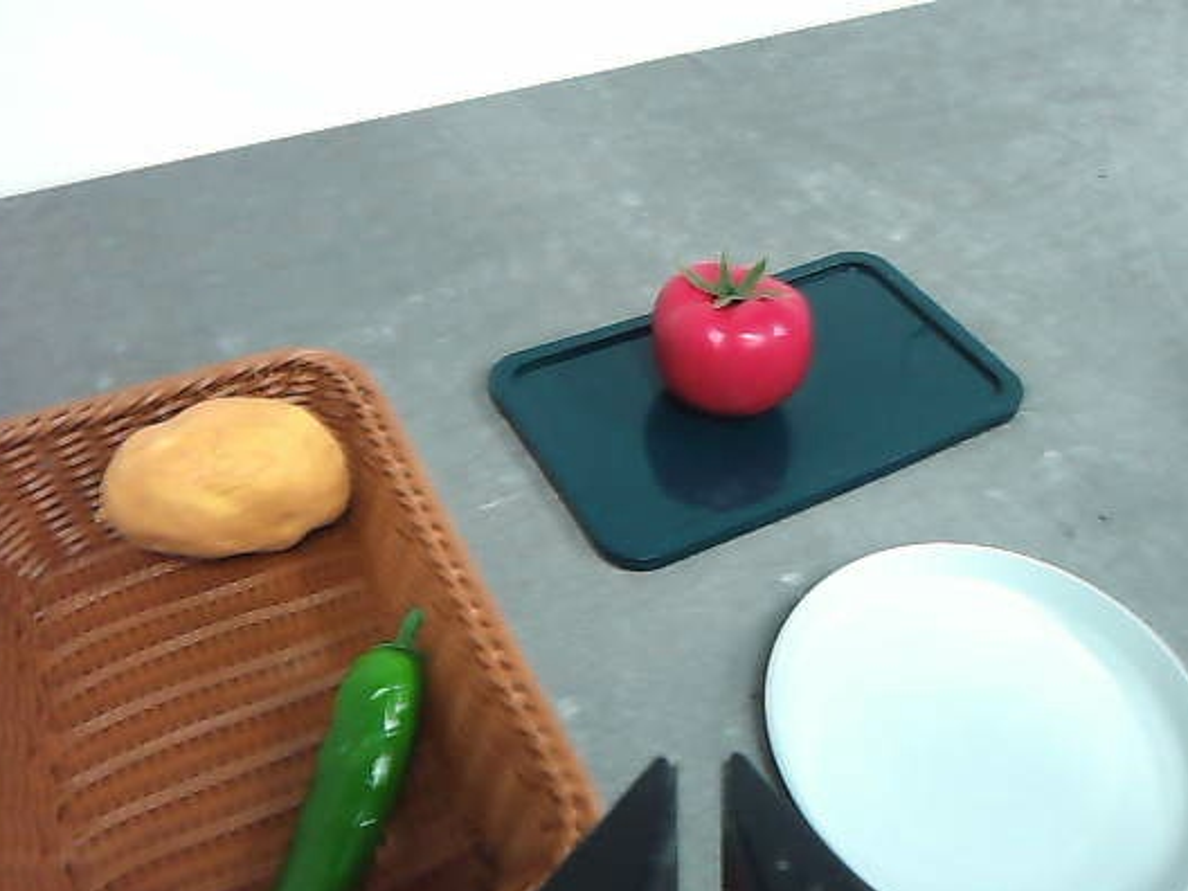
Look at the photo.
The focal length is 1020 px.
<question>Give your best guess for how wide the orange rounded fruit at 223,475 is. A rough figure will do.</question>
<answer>66 mm</answer>
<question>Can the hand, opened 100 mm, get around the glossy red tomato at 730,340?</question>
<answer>yep</answer>
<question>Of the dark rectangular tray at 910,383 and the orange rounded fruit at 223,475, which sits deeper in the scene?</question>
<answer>the dark rectangular tray</answer>
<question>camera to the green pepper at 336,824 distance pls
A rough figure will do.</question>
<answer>350 mm</answer>
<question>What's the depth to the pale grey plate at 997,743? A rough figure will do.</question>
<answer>431 mm</answer>
